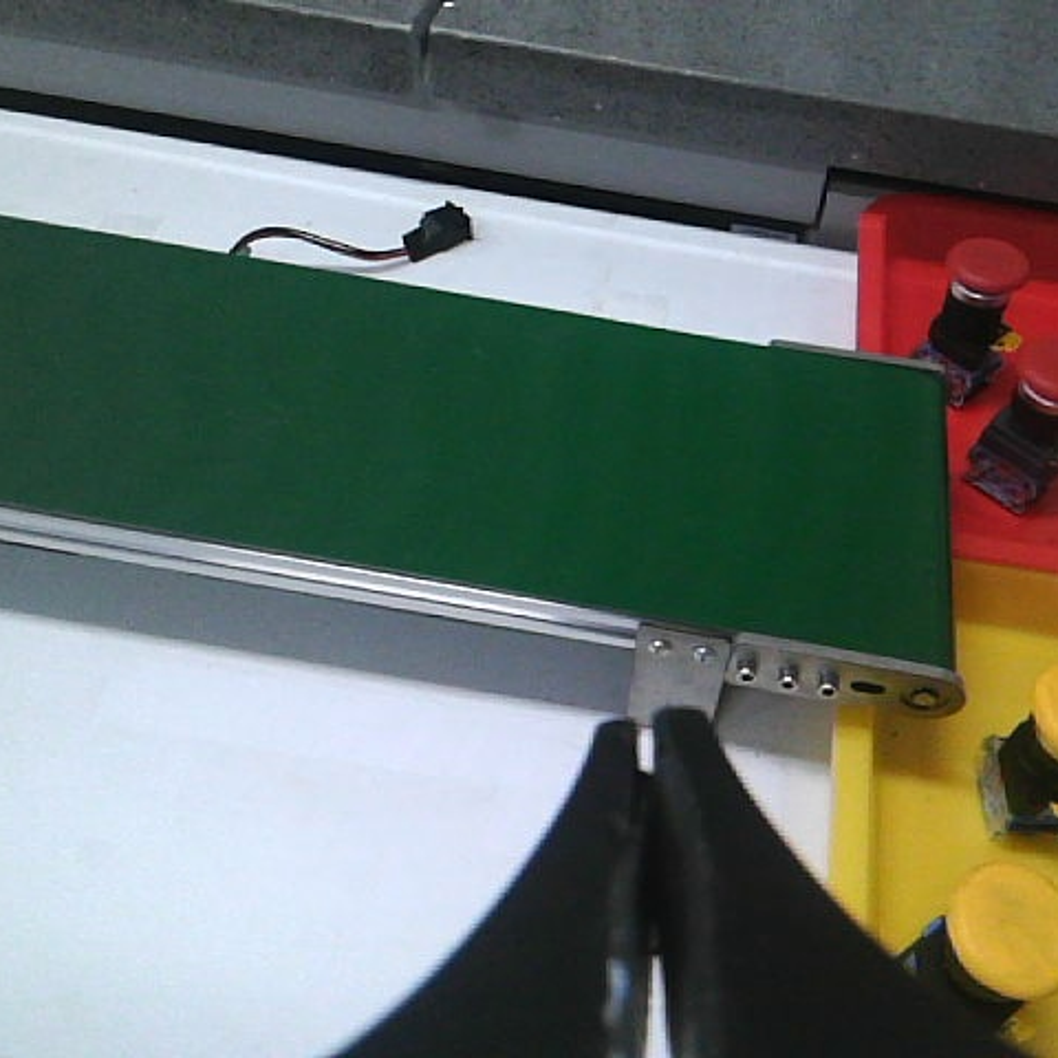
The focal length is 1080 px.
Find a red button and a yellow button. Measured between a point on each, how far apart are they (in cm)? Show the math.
Red button: pixel (988, 265), depth ≈ 50.1 cm
Yellow button: pixel (1012, 926), depth ≈ 31.0 cm
Offset across the image ≈ 23.5 cm
Depth offset = 50.1 − 31.0 = 19.1 cm
Straight-line distance = √(offset across the image² + depth offset²) = √(23.5² + 19.1²) = 30.3 cm
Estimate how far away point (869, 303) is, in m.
0.554
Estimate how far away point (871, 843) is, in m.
0.375
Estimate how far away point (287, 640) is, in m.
0.439
